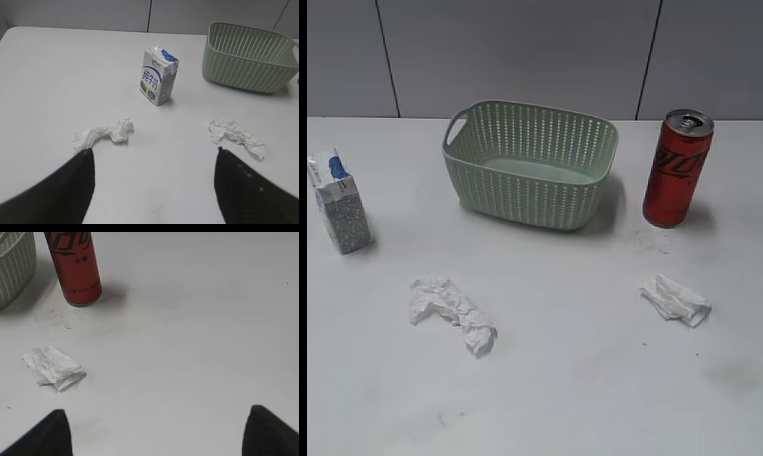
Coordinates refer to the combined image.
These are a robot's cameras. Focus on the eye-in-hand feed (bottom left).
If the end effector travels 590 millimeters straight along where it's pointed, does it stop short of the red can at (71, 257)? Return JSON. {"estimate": false}
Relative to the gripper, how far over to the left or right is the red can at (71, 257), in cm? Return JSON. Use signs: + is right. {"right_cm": -9.8}
